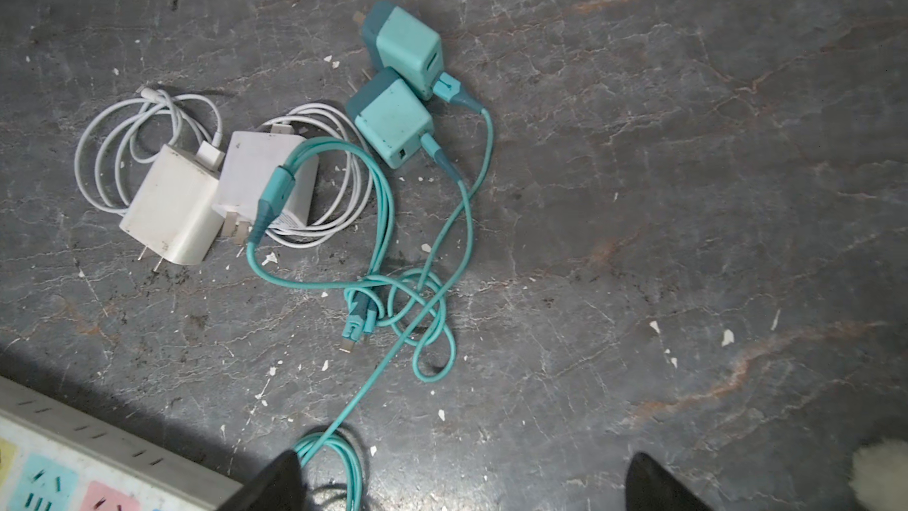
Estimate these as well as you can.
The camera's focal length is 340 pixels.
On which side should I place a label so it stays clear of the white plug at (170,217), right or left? right
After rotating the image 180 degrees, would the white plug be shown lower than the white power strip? yes
